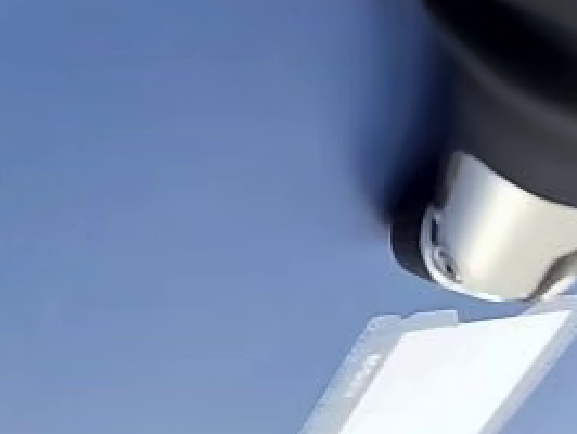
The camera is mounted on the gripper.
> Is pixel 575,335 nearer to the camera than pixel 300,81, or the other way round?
pixel 300,81
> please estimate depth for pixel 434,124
9.0cm
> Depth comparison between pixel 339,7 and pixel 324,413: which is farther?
pixel 324,413
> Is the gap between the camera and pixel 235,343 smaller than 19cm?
yes
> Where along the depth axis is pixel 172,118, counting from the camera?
7.5cm
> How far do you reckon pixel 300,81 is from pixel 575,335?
10.3cm
